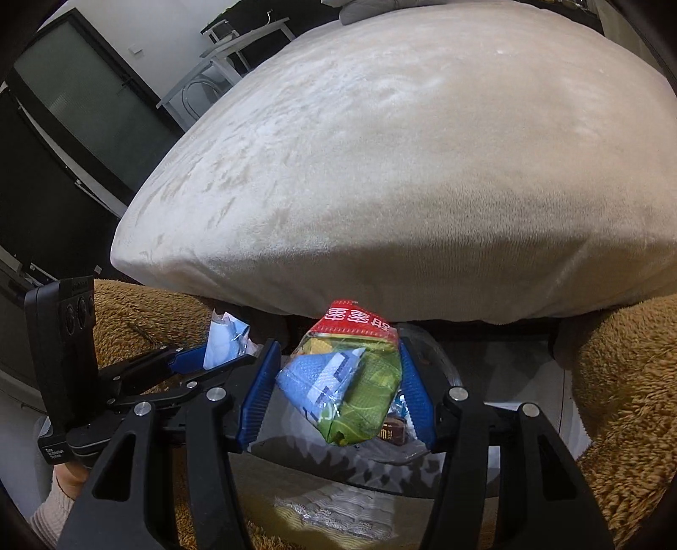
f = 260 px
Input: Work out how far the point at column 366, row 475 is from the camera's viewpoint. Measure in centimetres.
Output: about 46.2 centimetres
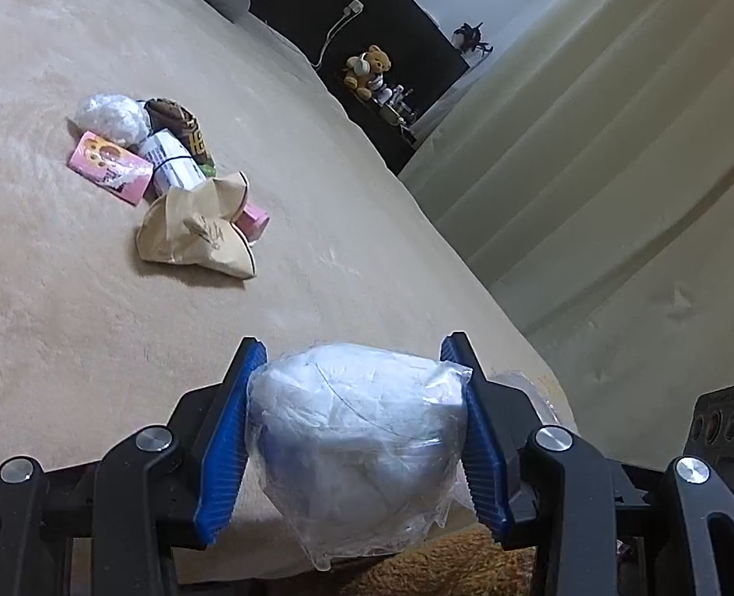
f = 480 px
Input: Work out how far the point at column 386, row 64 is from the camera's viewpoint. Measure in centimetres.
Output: about 216.6 centimetres
